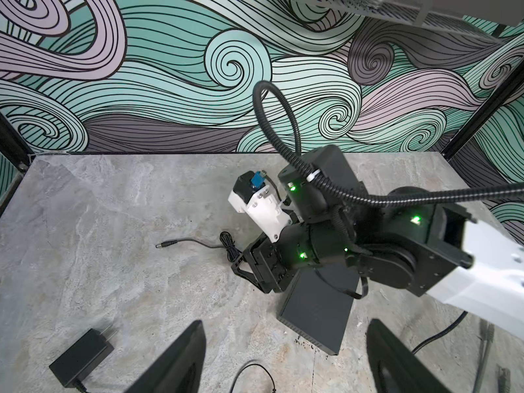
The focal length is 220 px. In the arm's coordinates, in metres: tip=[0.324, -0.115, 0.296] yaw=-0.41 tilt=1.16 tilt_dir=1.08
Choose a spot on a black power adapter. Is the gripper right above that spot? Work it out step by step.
Black power adapter: at (73, 366)
Where the gripper would land: (246, 377)
Error right in the image ~ -0.214 m
Error up in the image ~ 0.007 m
Image right, in the arm's axes = (cos(yaw), sin(yaw)) = (cos(-0.41), sin(-0.41)) = (0.917, -0.399)
Image up, in the arm's axes = (-sin(yaw), cos(yaw)) = (0.399, 0.917)
Move = error right * image right + error up * image up = -0.214 * (0.917, -0.399) + 0.007 * (0.399, 0.917) = (-0.193, 0.092) m
Target = tip + move = (0.324, -0.115) + (-0.193, 0.092) = (0.131, -0.023) m
Length of the move = sqrt((-0.193)**2 + 0.092**2) = 0.214 m
Lined up (within 0.02 m)? 0.214 >= 0.02, so no
